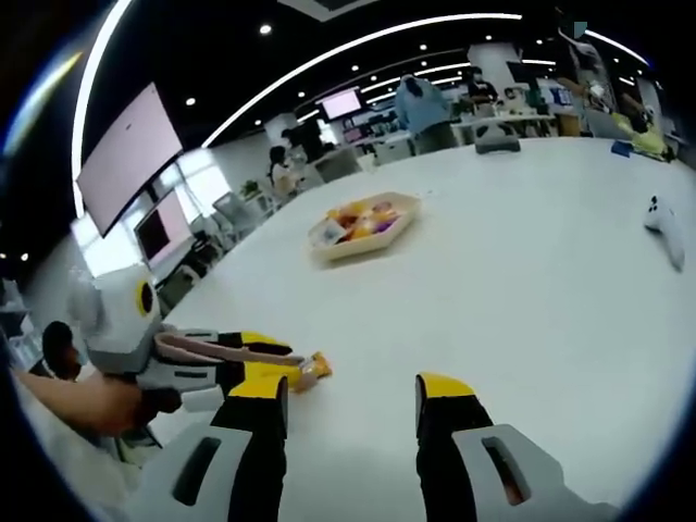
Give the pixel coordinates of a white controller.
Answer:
(665, 226)

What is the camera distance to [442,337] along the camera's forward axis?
178mm

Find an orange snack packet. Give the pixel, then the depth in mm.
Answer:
[312,369], 188 mm

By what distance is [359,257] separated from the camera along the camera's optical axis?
1.139 feet

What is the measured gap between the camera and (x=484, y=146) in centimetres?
59.0

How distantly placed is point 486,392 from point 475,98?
156.42 inches

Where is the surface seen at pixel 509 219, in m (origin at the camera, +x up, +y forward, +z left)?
(0.073, 0.271, -0.227)

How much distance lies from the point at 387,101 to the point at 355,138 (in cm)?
325.1

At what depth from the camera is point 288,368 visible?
16.3 centimetres

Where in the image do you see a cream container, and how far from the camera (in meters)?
(364, 226), 0.363 meters

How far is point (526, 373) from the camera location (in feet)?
0.378

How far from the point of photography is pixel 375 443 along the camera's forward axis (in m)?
0.124

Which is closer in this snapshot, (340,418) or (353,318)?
(340,418)

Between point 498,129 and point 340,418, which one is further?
point 498,129

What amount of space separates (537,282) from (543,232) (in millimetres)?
100

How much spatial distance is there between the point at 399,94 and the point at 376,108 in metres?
3.727

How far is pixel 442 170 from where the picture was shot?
59.4cm

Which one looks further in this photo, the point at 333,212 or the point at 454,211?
the point at 333,212

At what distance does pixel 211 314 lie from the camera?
1.298 ft

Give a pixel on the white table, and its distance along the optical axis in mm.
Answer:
[523,284], 178 mm

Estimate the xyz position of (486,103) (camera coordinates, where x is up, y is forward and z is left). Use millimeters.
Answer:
(2513, 2353, -2033)
